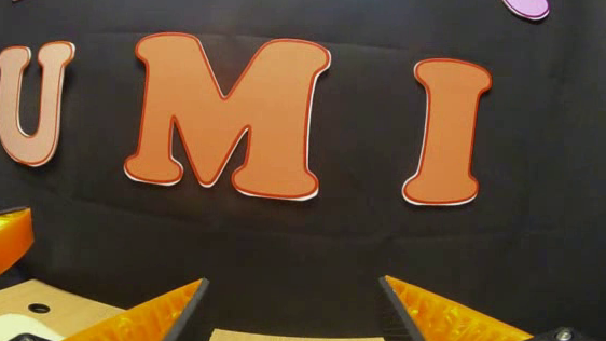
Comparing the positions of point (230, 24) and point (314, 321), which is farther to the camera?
point (314, 321)

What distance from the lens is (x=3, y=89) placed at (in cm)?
58.2

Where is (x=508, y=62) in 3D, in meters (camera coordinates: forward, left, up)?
(0.582, -0.423, 0.234)

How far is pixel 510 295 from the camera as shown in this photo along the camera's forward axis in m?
0.635

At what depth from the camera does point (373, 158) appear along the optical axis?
23.54 inches

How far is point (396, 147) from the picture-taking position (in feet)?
1.958

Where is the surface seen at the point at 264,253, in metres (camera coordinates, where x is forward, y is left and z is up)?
(0.625, 0.069, -0.175)

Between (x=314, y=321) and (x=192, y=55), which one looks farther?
(x=314, y=321)

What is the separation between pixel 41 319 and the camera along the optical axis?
52.2 centimetres

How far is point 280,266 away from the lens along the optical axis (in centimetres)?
62.9

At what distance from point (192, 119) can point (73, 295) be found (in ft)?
1.977

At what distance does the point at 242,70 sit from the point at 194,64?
3.59 inches

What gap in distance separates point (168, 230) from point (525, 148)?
728mm

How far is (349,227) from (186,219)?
301mm

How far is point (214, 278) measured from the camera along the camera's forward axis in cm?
63.6

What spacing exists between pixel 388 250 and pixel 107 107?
24.64 inches

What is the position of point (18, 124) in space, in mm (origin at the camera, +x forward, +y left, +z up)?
(596, 658, 95)

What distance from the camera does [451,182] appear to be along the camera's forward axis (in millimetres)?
602

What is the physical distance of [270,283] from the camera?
0.637 m

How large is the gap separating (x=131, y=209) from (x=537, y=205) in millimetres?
829
